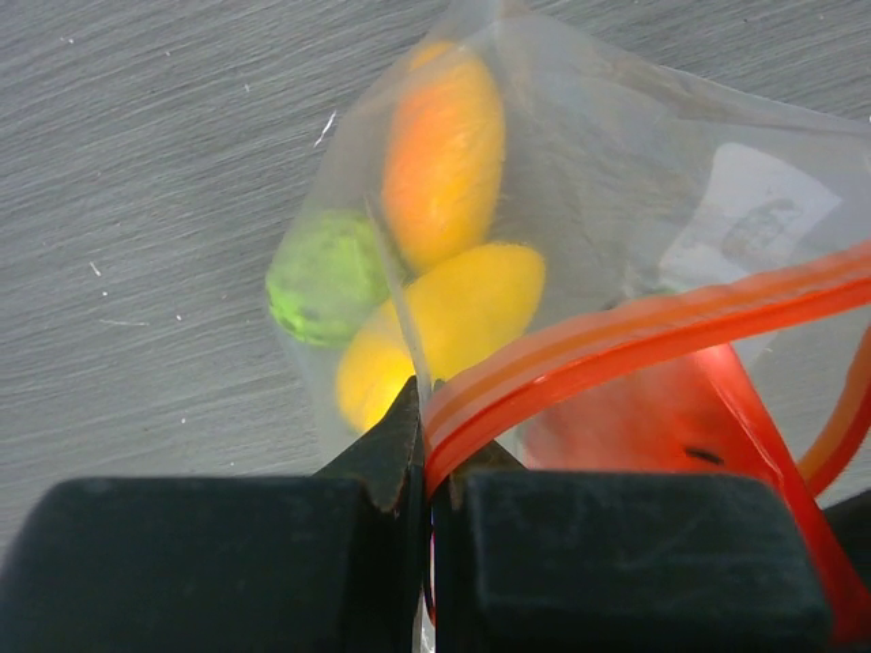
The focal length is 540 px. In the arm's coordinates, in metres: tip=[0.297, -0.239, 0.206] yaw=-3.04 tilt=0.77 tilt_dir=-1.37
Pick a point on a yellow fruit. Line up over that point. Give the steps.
Yellow fruit: at (445, 148)
Going straight down, the gripper lands at: (460, 321)
Gap right in the image ≈ -0.009 m
Gap up in the image ≈ 0.104 m
Image right, in the arm's axes = (cos(yaw), sin(yaw)) = (cos(-3.04), sin(-3.04)) = (-0.995, -0.101)
Image up, in the arm's axes = (-sin(yaw), cos(yaw)) = (0.101, -0.995)
Move = gap right · image right + gap up · image up = -0.009 · (-0.995, -0.101) + 0.104 · (0.101, -0.995) = (0.019, -0.103) m
Target = tip + move = (0.297, -0.239) + (0.019, -0.103) = (0.316, -0.342) m
Distance to move = √(0.019² + (-0.103)²) = 0.105 m
Lined up to begin with (within 0.02 m)? 0.105 ≥ 0.02, so no
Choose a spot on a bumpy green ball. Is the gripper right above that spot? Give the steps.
Bumpy green ball: at (324, 278)
Going straight down, the gripper lands at: (460, 321)
Gap right in the image ≈ -0.088 m
Gap up in the image ≈ 0.027 m
Image right, in the arm's axes = (cos(yaw), sin(yaw)) = (cos(-3.04), sin(-3.04)) = (-0.995, -0.101)
Image up, in the arm's axes = (-sin(yaw), cos(yaw)) = (0.101, -0.995)
Move = gap right · image right + gap up · image up = -0.088 · (-0.995, -0.101) + 0.027 · (0.101, -0.995) = (0.090, -0.018) m
Target = tip + move = (0.297, -0.239) + (0.090, -0.018) = (0.387, -0.257) m
Distance to move = √(0.090² + (-0.018)²) = 0.092 m
Lined up (within 0.02 m)? 0.092 ≥ 0.02, so no
